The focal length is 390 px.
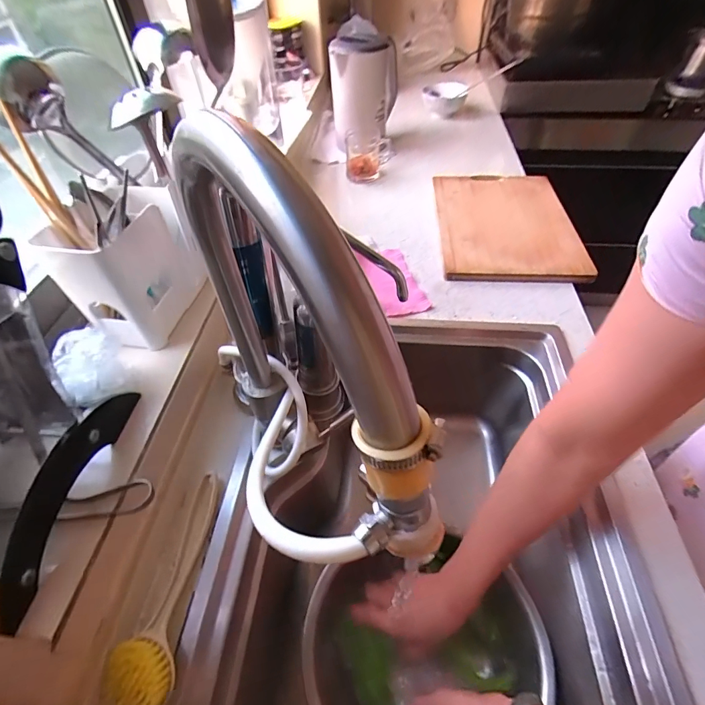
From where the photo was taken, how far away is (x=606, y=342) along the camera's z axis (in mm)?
320

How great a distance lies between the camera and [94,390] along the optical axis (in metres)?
0.40

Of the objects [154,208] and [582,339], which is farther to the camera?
[582,339]

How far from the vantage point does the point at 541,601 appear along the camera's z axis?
0.49 metres

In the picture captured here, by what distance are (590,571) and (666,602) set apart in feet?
0.21

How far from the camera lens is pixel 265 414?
0.42 meters

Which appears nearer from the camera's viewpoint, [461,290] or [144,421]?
[144,421]

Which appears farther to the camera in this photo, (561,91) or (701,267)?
(561,91)

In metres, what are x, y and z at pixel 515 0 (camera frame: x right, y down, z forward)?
(0.487, -1.050, 1.154)

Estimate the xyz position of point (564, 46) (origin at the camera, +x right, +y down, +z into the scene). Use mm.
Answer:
(633, -913, 1154)

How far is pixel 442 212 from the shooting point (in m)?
0.78

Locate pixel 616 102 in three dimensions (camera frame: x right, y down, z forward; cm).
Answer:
(78.5, -74.1, 114.9)

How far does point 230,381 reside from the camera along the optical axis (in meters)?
0.52

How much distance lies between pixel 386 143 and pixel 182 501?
89.5 centimetres

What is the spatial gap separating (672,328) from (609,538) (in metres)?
0.25

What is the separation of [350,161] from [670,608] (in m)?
0.92

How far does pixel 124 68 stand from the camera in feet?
1.97

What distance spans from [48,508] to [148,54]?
22.59 inches

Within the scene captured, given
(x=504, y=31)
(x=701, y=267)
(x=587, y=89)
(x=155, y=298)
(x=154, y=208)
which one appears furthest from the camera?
(x=504, y=31)

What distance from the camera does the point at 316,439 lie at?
0.42m

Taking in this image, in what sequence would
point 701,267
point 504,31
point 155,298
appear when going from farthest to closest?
point 504,31 > point 155,298 > point 701,267

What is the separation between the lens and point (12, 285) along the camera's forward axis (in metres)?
0.28

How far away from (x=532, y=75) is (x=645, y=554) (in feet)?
4.25
